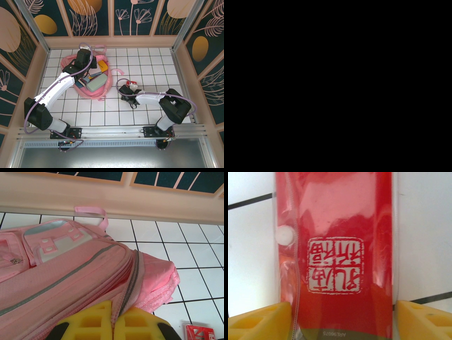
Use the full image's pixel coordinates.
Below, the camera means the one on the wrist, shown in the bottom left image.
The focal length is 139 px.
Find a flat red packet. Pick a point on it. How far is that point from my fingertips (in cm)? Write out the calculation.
Where the fingertips would meet: pixel (113, 307), depth ≈ 9.4 cm
Flat red packet: pixel (199, 333), depth ≈ 34.1 cm
Forward = object depth − fingertip depth = 34.1 − 9.4 = 24.7 cm
Right of the fingertips ≈ 21.8 cm
Down from the fingertips ≈ 15.6 cm
Distance = √(forward² + right² + down²) = √(24.7² + 21.8² + 15.6²) = 36.5 cm
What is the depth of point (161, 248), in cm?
46.5
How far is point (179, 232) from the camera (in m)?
0.523
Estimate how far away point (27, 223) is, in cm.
40.9
